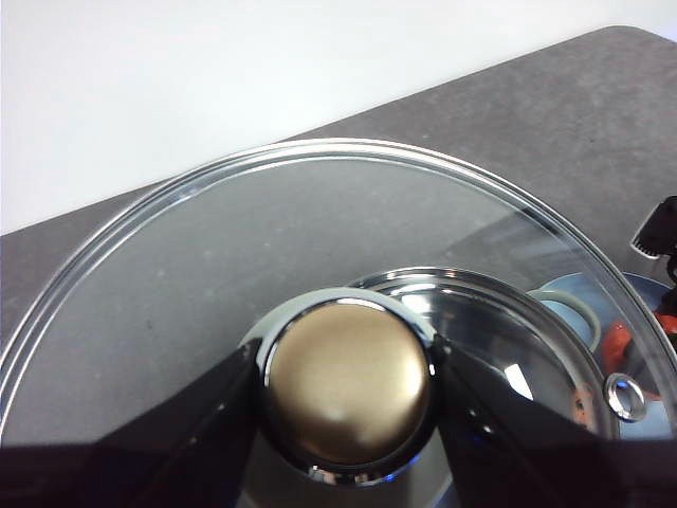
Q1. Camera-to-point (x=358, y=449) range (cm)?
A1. 10.1 cm.

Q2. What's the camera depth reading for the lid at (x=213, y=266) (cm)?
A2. 19.7 cm.

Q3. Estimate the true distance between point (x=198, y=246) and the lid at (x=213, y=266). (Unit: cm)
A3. 1.0 cm.

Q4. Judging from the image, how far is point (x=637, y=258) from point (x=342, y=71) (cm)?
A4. 50.0 cm.

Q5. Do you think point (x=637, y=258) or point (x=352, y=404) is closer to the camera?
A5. Point (x=352, y=404).

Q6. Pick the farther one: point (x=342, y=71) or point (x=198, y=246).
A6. Point (x=342, y=71).

